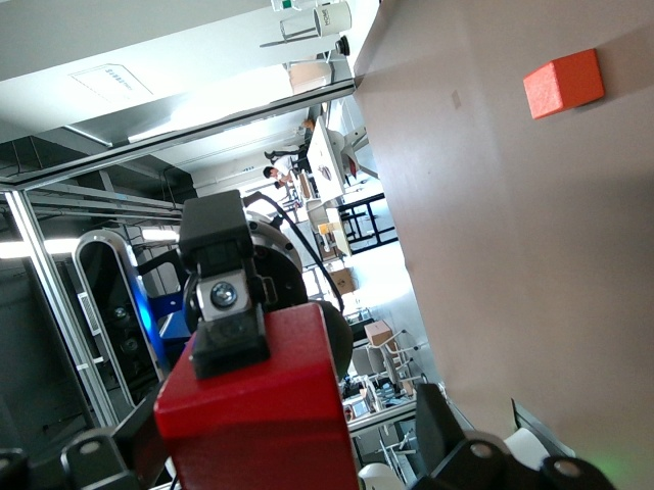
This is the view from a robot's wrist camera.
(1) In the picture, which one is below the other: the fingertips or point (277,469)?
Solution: point (277,469)
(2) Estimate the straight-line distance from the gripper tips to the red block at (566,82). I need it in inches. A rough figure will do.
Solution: 16 inches
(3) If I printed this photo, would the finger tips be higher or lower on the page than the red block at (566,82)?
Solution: lower
